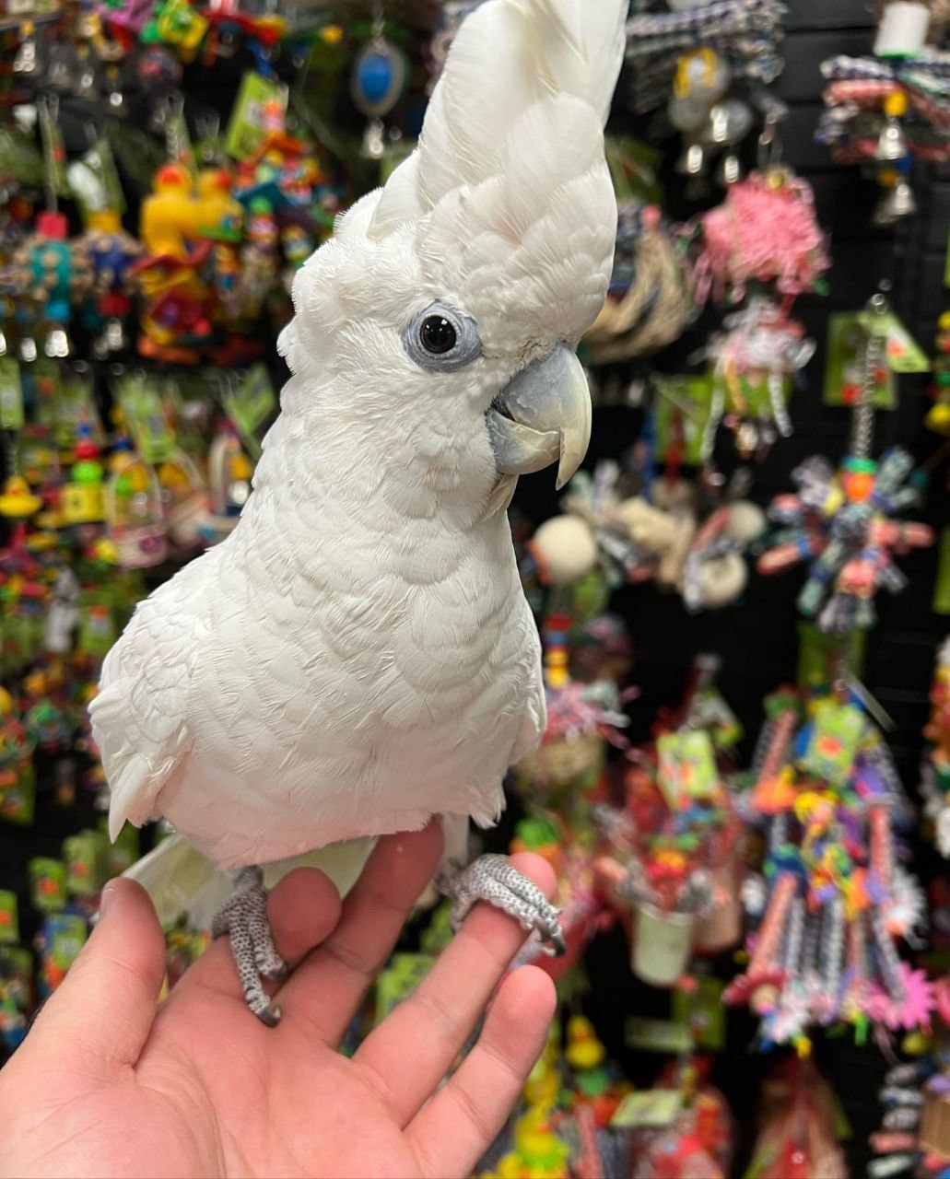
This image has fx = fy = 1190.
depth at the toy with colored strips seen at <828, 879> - 102 cm.
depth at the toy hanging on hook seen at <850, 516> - 101 cm.
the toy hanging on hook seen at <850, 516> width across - 14 cm.
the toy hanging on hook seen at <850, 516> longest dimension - 29 cm.
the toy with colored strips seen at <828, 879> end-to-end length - 30 cm.
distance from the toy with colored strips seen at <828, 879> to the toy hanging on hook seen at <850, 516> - 31 cm.
